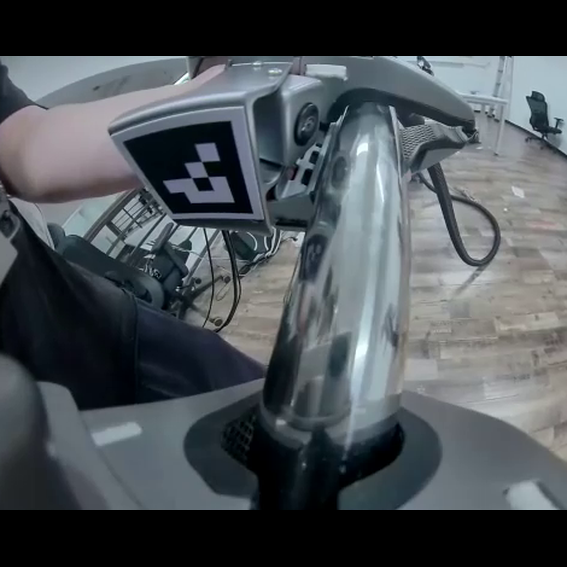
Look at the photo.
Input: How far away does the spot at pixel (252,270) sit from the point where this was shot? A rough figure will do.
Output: Around 145 centimetres.
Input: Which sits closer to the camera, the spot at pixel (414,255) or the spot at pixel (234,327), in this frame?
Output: I'd say the spot at pixel (414,255).
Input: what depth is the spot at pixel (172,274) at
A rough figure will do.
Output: The camera is 105 centimetres from the spot at pixel (172,274).
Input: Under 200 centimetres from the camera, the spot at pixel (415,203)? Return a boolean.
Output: true
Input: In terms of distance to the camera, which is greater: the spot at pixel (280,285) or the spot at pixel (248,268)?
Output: The spot at pixel (248,268) is the more distant one.
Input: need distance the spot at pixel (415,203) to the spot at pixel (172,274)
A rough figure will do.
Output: Best guess: 180 centimetres.
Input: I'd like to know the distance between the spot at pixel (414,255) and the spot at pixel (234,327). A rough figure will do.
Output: Somewhere around 123 centimetres.
